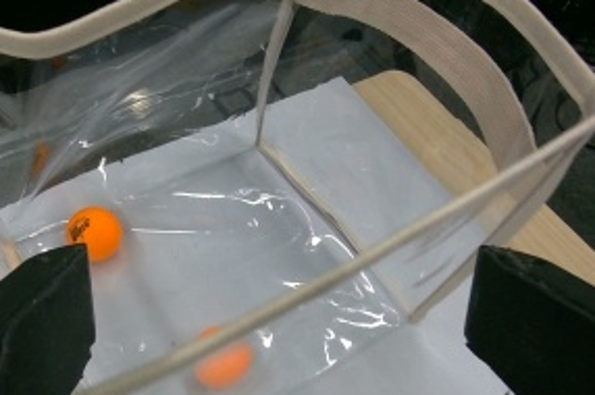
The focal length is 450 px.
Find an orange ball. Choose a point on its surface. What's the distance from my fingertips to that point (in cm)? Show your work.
Where the fingertips would meet: pixel (276, 264), depth ≈ 11.2 cm
Orange ball: pixel (92, 225), depth ≈ 34.2 cm
Ahead = object depth − fingertip depth = 34.2 − 11.2 = 23.0 cm
Right of the fingertips ≈ -12.1 cm
Down from the fingertips ≈ -1.6 cm
Distance = √(ahead² + right² + down²) = √(23.0² + (-12.1)² + (-1.6)²) = 26.0 cm
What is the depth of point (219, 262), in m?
0.355
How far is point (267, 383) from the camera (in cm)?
31.4
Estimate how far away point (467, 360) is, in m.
0.333
